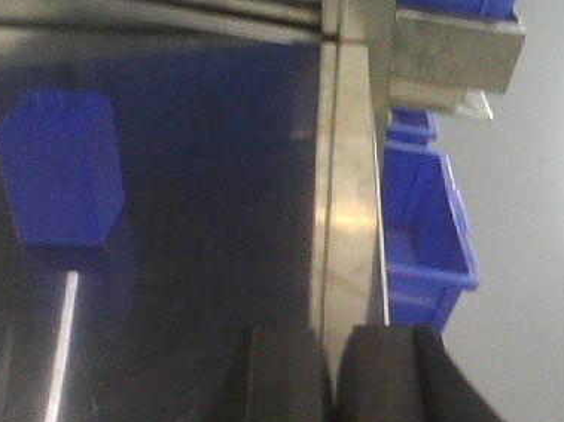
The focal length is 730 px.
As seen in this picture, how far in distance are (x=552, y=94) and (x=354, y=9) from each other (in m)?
1.863

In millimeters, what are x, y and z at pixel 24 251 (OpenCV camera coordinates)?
(-135, 21, 403)

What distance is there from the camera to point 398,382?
0.100 meters

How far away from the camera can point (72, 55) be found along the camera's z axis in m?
0.614

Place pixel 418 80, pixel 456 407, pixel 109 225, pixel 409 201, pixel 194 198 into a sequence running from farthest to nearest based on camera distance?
pixel 409 201, pixel 418 80, pixel 194 198, pixel 109 225, pixel 456 407

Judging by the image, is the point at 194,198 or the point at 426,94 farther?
the point at 426,94

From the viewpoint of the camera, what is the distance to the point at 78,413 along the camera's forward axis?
31.7 centimetres

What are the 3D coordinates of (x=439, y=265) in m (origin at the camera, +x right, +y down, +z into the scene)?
(0.248, 0.086, 1.151)

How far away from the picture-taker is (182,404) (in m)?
0.320

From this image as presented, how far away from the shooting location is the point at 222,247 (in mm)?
407

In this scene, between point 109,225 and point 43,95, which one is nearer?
point 43,95

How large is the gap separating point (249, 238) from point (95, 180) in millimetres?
88

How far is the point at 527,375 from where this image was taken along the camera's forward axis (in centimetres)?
133.3

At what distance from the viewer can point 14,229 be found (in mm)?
420

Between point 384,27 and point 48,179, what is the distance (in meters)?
0.356

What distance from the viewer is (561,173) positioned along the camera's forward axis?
1.901m

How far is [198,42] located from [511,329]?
101.4 cm

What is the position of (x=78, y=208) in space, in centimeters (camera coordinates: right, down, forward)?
(-10.3, -0.1, 38.5)

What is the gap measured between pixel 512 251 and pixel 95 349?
1419 mm

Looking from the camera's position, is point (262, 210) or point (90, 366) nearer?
point (90, 366)

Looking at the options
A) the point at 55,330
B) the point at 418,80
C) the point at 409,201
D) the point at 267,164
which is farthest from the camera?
the point at 409,201

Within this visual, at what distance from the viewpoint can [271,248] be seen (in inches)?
15.99

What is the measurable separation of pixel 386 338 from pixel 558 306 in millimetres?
1491
